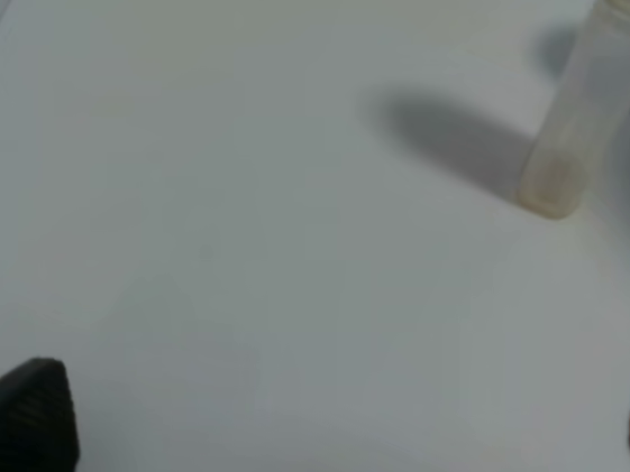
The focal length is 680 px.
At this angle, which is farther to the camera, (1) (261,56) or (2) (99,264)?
(1) (261,56)

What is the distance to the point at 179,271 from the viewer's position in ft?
1.301

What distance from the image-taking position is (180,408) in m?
0.343

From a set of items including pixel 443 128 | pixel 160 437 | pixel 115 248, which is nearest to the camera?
pixel 160 437

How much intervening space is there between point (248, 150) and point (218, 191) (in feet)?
0.138

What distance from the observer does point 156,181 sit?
1.446 feet

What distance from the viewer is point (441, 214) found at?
436mm

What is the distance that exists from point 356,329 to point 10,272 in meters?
0.199

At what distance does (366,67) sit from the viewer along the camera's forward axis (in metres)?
0.525

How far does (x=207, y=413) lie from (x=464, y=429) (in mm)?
130

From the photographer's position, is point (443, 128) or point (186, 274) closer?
point (186, 274)

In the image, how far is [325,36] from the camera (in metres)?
0.547

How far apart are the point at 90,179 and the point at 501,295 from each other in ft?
0.870

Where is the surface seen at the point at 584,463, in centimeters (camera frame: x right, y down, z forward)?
(13.3, 11.3, 33.8)

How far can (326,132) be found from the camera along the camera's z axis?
0.478 metres

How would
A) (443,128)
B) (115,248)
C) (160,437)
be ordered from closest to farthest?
1. (160,437)
2. (115,248)
3. (443,128)

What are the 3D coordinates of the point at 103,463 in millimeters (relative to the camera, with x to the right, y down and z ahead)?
(-100, 108, 323)

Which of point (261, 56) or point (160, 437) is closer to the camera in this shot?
point (160, 437)

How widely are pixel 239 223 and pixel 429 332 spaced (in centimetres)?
13.3

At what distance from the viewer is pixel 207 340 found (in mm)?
369

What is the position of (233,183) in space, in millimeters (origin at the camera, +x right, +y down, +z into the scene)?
(-53, -34, 444)

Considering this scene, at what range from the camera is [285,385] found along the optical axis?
1.164ft

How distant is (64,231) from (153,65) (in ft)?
0.539
